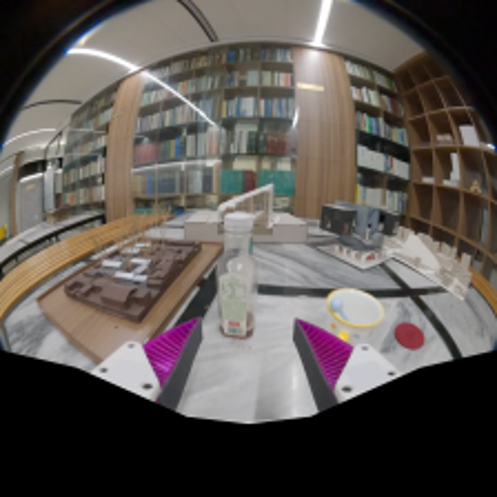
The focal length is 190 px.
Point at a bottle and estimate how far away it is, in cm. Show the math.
Pixel: (236, 280)
Edges: (218, 276), (254, 276)
Apparent span = 254 - 218 = 36 px
Actual span ~ 5.2 cm
Distance = focal length * actual span / apparent span = 190 * 5.2 / 36 = 27.4 cm
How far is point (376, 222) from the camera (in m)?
0.646
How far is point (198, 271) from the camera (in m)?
0.525
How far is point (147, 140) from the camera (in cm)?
215.6
